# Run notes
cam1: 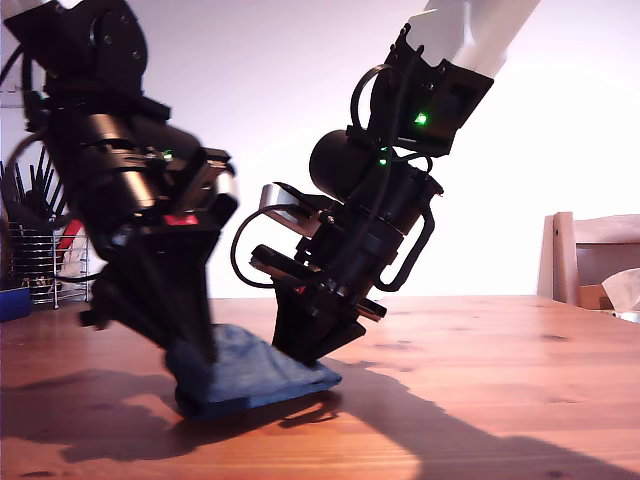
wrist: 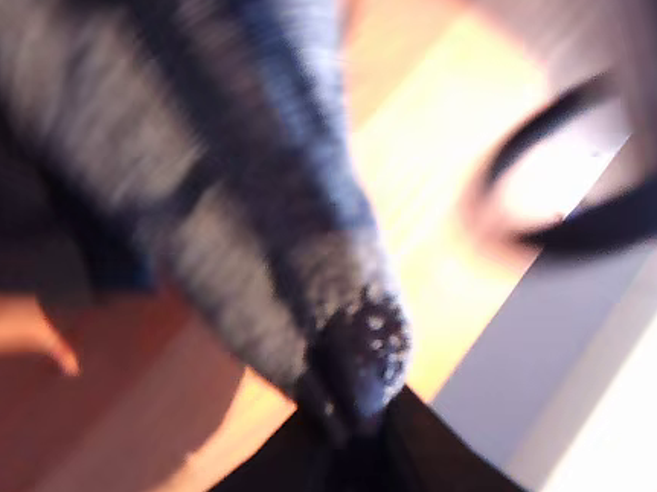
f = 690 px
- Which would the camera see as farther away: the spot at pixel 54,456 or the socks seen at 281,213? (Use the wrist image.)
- the spot at pixel 54,456
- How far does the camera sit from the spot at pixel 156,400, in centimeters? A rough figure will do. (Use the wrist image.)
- 16 centimeters
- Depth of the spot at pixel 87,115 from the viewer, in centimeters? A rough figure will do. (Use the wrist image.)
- 12 centimeters
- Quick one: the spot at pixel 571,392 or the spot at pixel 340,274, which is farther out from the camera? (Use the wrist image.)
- the spot at pixel 571,392
